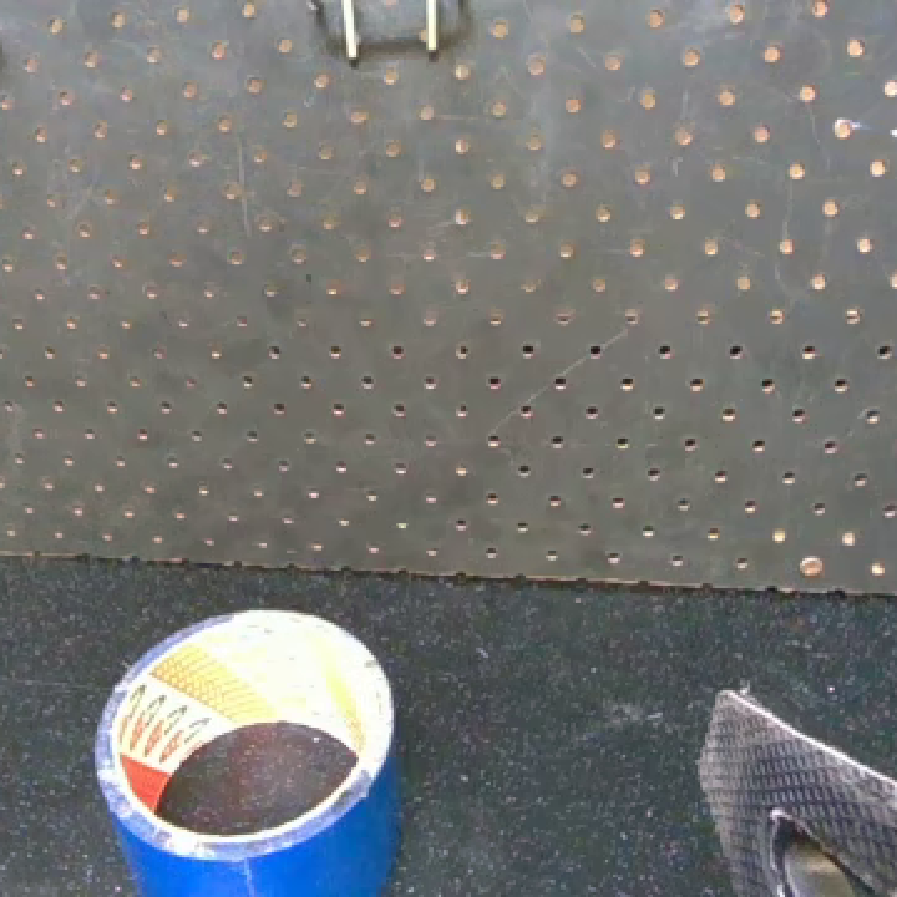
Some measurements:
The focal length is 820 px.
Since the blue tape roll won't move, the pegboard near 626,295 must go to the left in the image to meet it.
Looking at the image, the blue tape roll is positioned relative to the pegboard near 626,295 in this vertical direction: down.
